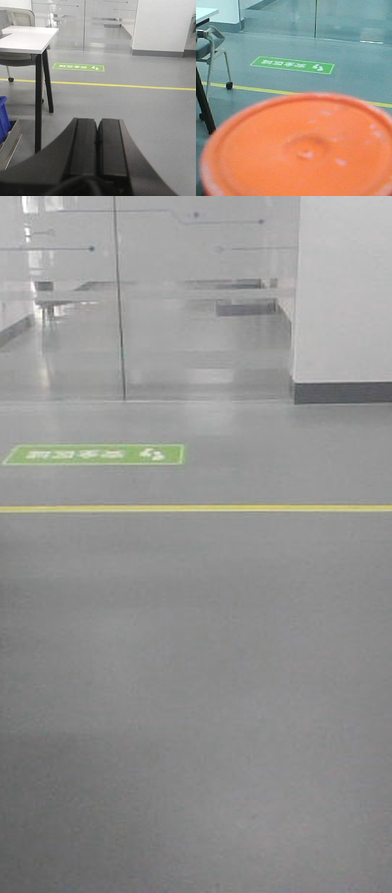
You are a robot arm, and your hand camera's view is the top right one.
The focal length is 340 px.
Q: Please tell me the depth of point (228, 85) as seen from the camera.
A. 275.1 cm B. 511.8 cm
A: A.
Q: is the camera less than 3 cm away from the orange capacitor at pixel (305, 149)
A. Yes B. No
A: B.
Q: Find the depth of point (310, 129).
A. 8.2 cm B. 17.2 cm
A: A.
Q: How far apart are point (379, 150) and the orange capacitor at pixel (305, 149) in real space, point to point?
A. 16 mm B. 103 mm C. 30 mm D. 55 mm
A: A.
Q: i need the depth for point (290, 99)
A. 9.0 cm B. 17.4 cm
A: A.
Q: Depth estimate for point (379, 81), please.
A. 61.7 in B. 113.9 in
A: B.
